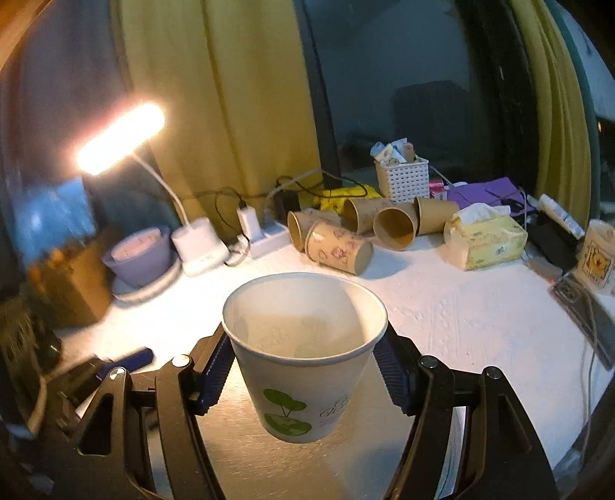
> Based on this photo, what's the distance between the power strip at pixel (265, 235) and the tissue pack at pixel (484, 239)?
389mm
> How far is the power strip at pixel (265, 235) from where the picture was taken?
468mm
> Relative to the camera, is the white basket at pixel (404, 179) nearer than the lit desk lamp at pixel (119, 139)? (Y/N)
N
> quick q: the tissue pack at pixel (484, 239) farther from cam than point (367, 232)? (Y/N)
N
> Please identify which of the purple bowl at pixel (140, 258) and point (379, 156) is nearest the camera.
The purple bowl at pixel (140, 258)
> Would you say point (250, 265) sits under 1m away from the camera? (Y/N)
Y
